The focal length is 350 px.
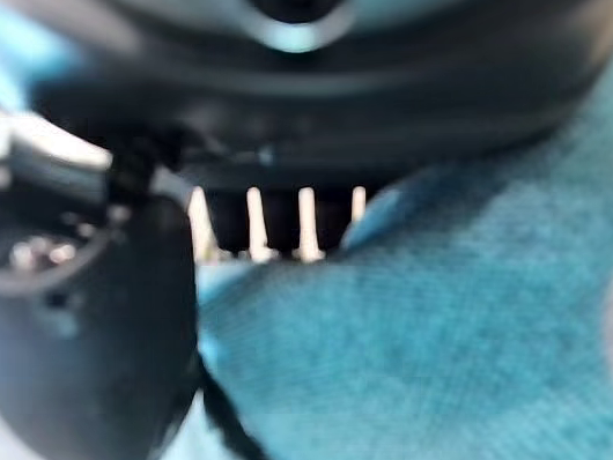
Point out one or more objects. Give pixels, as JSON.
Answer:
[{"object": "blue cloth", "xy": [444, 350]}]

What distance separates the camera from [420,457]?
68mm

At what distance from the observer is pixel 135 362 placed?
0.064 meters

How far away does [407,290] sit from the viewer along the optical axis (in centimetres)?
6.7

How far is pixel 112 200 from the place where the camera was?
58mm

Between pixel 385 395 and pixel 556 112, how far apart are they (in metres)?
0.061

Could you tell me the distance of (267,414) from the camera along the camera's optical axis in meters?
0.074

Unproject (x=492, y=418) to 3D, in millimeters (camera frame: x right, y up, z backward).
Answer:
(36, -37, -64)

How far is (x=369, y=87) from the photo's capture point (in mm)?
51

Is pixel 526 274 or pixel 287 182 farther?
pixel 287 182

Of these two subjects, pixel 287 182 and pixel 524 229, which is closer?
pixel 524 229

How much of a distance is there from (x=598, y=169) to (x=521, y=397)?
0.146 ft

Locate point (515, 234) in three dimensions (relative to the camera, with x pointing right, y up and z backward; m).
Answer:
(0.038, -0.001, -0.062)

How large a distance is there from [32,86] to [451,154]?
0.221 feet

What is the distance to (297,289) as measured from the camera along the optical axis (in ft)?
0.241

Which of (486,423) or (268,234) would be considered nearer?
(486,423)

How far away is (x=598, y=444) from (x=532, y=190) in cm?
4.9

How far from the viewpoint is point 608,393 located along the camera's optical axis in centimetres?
5.8
